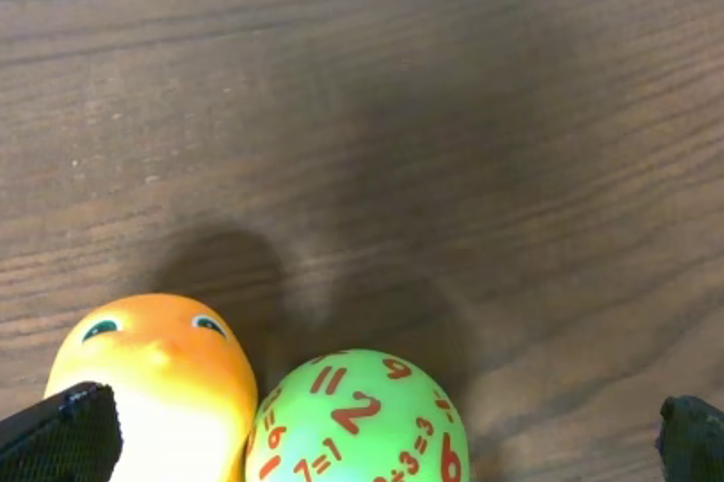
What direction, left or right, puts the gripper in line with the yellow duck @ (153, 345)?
left
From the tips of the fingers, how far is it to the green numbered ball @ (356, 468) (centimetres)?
approx. 5.6 centimetres
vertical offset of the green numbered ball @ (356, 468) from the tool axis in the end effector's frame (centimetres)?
down by 4.4 centimetres
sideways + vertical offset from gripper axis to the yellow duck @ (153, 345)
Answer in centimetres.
left by 6.3 centimetres / down by 2.3 centimetres
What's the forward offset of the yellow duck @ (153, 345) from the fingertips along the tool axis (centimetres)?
approx. 5.6 centimetres
